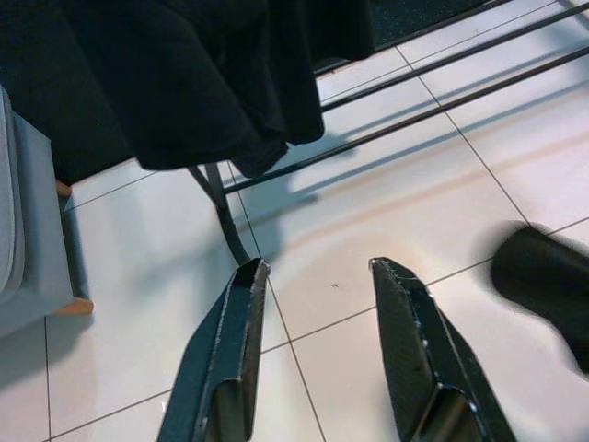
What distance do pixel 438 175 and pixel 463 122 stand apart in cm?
15.4

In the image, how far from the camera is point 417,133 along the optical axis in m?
0.904

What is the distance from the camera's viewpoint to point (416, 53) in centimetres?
98.9

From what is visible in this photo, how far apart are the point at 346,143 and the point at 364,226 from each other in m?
0.225

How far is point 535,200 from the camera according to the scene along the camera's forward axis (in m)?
0.794

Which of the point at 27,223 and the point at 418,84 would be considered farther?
the point at 418,84

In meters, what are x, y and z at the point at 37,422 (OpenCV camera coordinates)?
(-0.571, 0.442, 0.813)

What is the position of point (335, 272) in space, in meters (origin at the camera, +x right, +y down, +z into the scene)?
(0.084, 0.115, 0.830)

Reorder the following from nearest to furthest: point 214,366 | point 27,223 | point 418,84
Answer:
point 214,366
point 27,223
point 418,84

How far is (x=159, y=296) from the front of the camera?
0.884 m

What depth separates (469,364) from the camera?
0.239 ft

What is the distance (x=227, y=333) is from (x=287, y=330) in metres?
0.757

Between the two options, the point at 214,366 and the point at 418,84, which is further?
the point at 418,84

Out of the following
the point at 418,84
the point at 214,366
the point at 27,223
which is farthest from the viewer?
the point at 418,84

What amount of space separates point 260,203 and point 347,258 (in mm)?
257

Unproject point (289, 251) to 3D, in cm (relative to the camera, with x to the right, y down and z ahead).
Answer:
(-1.9, 7.3, 86.2)

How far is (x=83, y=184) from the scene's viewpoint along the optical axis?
1.072 m

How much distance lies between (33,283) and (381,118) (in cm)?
83.7

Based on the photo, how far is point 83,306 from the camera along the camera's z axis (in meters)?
0.890

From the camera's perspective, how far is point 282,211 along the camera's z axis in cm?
90.6

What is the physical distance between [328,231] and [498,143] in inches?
17.35

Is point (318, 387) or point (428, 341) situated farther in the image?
point (318, 387)

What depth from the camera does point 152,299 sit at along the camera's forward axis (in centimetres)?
88.5
